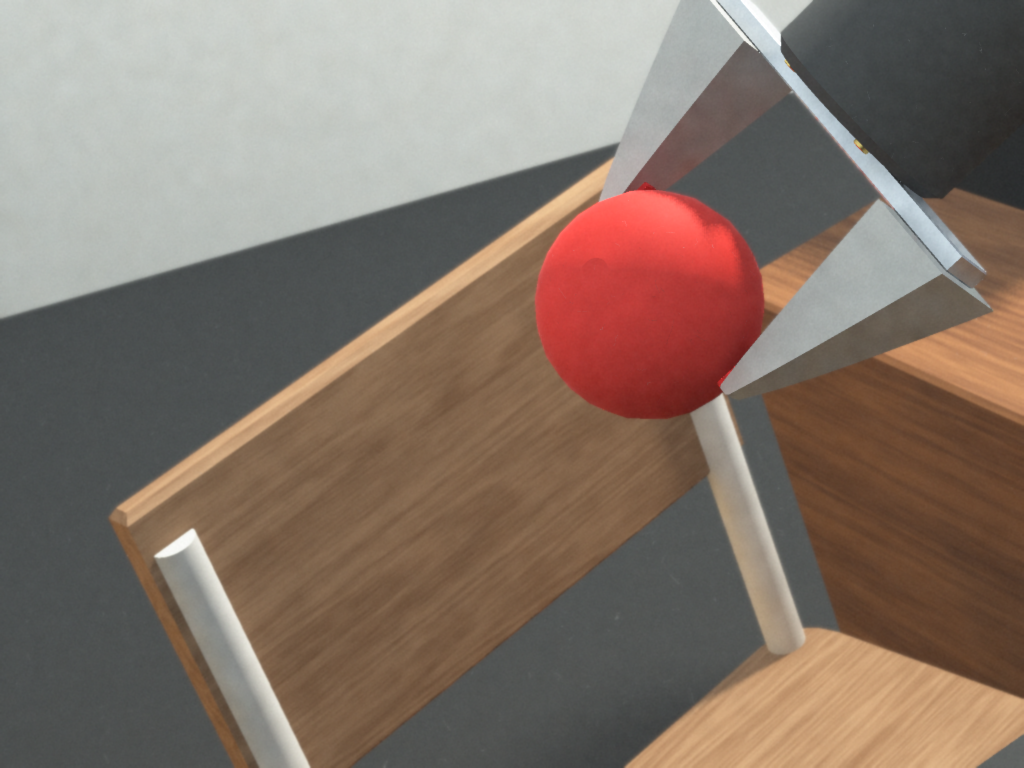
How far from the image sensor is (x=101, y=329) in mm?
3719

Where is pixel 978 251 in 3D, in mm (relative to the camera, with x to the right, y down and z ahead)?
(344, -98, 1677)

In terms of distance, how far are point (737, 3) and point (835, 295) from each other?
0.10 m

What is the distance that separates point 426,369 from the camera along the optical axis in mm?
1373

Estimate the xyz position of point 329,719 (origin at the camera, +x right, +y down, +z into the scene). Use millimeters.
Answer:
(-110, 203, 1375)

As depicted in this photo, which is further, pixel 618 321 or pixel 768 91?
pixel 768 91

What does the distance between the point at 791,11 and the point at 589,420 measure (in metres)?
2.19

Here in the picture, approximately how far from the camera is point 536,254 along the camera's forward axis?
1.41 metres

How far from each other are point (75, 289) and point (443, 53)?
0.78 meters

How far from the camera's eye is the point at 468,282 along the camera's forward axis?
4.534ft

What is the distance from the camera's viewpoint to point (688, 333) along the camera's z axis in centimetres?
60.0

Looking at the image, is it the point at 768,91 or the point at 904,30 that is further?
the point at 768,91

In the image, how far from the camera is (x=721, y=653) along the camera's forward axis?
241.7 cm

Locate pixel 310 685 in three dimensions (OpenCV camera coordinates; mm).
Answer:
(-121, 181, 1362)

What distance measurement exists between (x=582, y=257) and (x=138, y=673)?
88.54 inches

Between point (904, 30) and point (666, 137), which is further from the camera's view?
point (666, 137)

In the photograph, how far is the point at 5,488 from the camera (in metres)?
3.33

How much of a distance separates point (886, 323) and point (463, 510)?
839 millimetres

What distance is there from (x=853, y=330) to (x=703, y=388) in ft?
0.15

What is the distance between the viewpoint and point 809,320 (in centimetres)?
59.3

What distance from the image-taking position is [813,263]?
1747 millimetres
